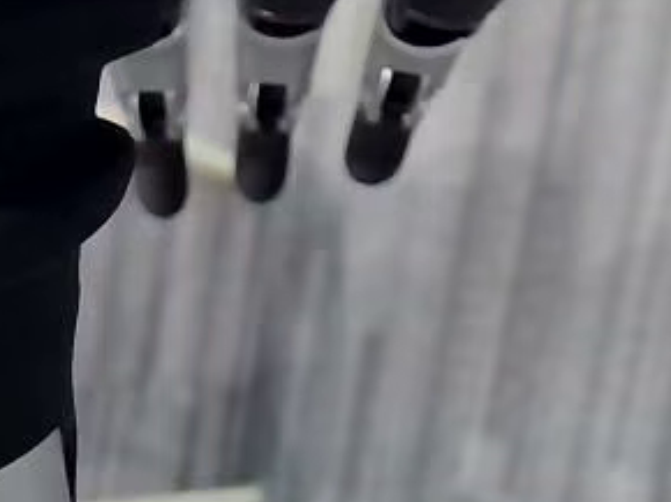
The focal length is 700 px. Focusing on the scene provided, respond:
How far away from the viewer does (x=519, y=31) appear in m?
0.691

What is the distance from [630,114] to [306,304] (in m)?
0.361

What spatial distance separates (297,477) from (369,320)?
0.197 meters

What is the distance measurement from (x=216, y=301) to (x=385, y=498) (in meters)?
0.309

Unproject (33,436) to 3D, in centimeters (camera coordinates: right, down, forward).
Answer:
(-3.0, 1.8, 6.5)

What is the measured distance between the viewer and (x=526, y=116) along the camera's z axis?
0.678 metres

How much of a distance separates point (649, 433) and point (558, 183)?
8.97 inches

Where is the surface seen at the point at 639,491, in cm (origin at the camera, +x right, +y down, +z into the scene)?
(25.0, 20.1, 59.0)

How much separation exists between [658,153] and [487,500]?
0.339m

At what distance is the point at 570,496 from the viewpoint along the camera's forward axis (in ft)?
2.021

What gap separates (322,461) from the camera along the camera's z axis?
0.746 meters

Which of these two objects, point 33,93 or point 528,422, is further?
point 528,422

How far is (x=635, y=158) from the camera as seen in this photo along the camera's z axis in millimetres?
628

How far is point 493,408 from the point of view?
658 millimetres

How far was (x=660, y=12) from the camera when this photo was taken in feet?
2.082

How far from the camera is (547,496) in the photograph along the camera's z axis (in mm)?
625

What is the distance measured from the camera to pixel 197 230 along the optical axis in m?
0.868

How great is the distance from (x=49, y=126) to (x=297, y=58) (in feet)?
0.246

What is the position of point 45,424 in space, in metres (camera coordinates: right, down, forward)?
(-0.029, 0.018, 0.067)

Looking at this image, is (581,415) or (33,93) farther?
(581,415)
